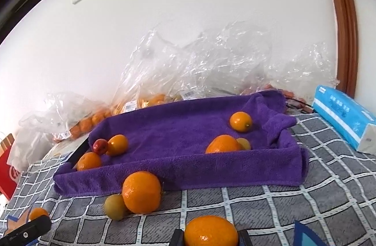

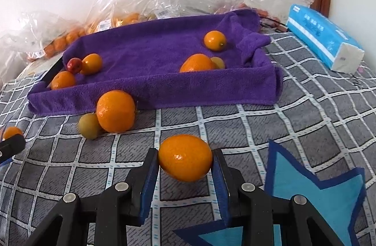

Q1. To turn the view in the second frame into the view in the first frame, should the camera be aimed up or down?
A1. Up

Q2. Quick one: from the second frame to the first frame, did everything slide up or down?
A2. Down

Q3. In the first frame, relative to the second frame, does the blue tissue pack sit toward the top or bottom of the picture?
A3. Bottom

